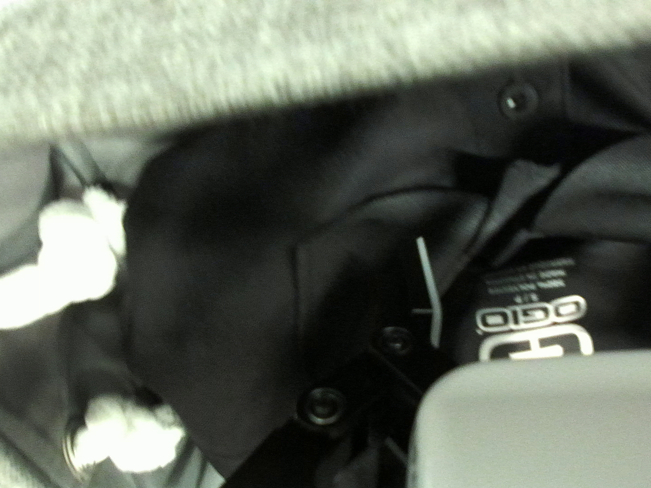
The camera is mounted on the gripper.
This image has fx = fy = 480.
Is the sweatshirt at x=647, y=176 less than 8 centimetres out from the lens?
nope
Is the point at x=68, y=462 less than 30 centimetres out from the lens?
yep
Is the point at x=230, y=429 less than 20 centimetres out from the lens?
yep
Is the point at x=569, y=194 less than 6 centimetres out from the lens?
nope
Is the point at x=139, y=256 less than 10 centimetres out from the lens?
nope
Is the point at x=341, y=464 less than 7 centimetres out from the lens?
nope
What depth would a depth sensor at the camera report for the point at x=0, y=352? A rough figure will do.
17 centimetres
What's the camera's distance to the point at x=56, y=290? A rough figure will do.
17 centimetres
